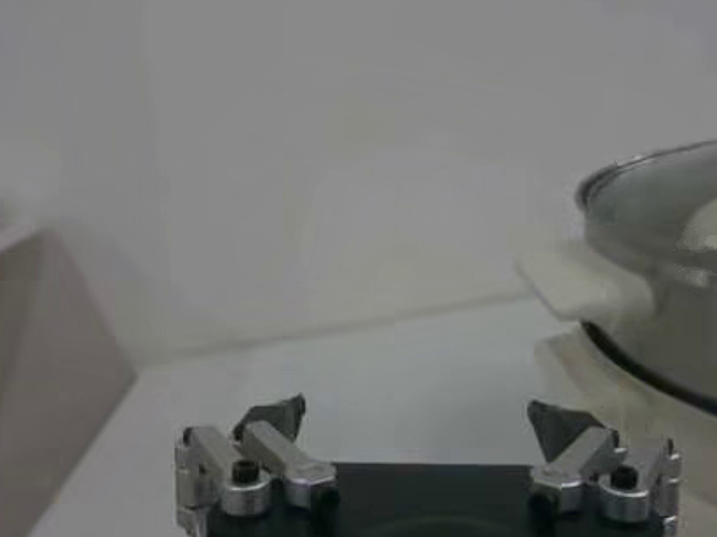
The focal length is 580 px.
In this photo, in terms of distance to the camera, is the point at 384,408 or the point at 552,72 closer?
the point at 384,408

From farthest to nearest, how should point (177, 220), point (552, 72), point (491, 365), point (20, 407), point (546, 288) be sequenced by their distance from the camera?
point (20, 407)
point (177, 220)
point (552, 72)
point (491, 365)
point (546, 288)

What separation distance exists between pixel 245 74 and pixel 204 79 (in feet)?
0.143

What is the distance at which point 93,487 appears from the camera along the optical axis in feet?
1.691

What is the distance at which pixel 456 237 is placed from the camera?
69.3 cm

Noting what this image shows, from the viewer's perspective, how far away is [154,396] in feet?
2.116

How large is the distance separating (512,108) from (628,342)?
42.9 centimetres

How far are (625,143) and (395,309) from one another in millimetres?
340

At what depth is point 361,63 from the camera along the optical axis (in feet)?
2.056

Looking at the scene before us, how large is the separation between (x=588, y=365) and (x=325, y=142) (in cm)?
43.0

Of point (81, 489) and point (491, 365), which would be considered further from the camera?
point (491, 365)

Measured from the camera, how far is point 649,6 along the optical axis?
1.970 ft

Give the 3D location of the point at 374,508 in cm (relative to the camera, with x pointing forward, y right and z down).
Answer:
(14.5, 0.4, 6.1)

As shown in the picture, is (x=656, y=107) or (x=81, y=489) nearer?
(x=81, y=489)

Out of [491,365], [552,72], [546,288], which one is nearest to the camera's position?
[546,288]

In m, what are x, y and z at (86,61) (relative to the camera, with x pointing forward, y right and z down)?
(0.625, -0.287, -0.219)

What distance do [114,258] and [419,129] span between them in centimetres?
38.9

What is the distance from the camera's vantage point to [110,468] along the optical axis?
1.756 feet

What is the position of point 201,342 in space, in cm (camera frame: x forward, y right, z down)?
(73.4, -19.5, 9.3)

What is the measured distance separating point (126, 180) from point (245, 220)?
0.453ft

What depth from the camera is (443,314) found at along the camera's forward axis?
70.8 centimetres

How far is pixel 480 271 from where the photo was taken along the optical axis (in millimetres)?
707

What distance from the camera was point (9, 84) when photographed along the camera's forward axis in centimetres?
63.2
